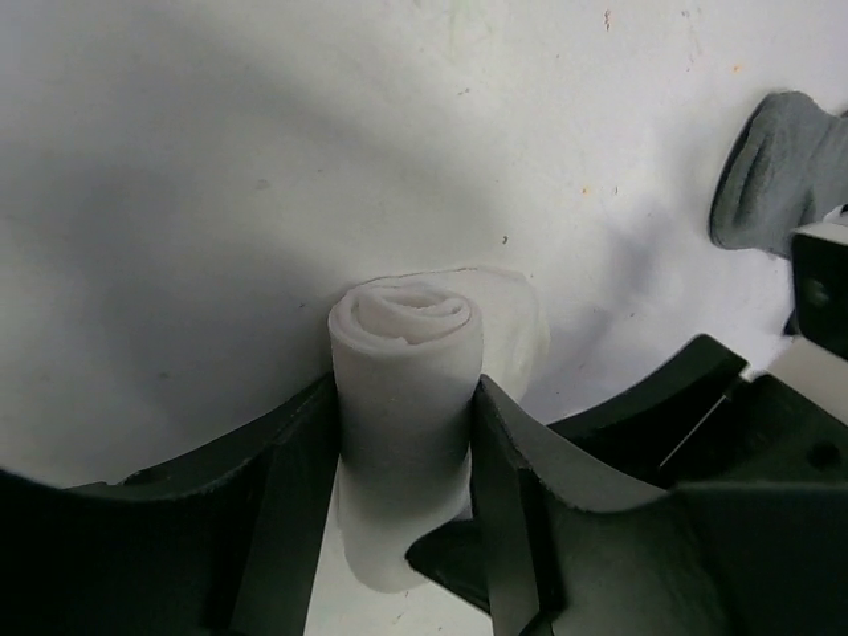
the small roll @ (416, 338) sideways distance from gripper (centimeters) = right by 0.5
